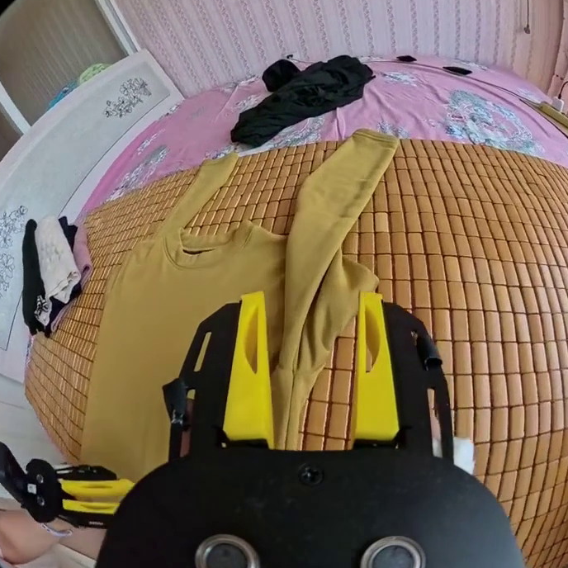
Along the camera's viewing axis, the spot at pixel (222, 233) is 44.0 cm out.
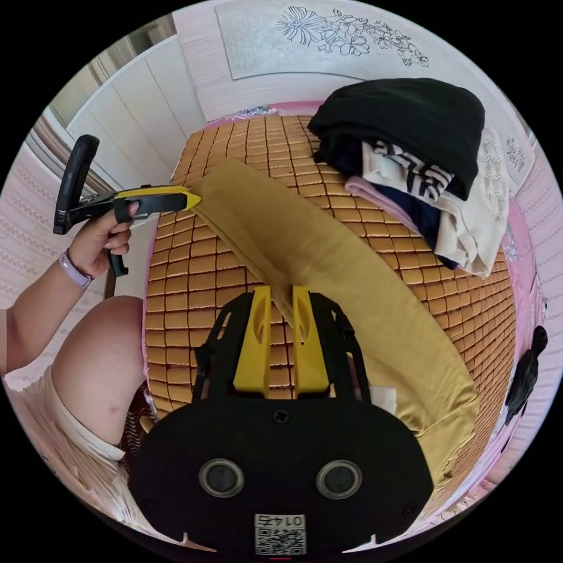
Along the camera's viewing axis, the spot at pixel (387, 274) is 21.4 cm out.
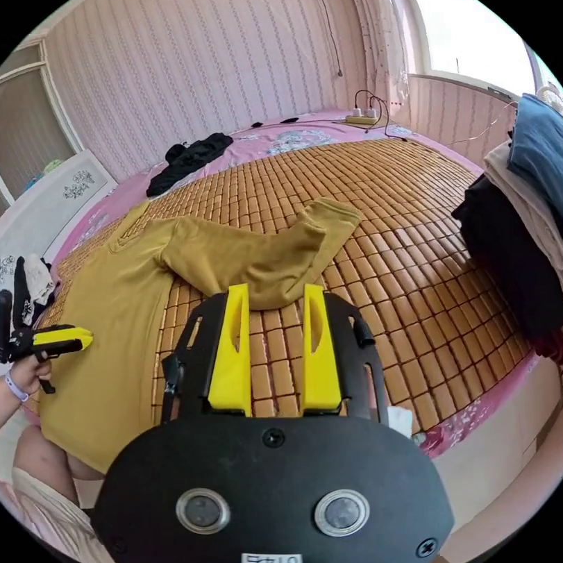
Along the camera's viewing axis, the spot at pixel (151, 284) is 34.9 cm out.
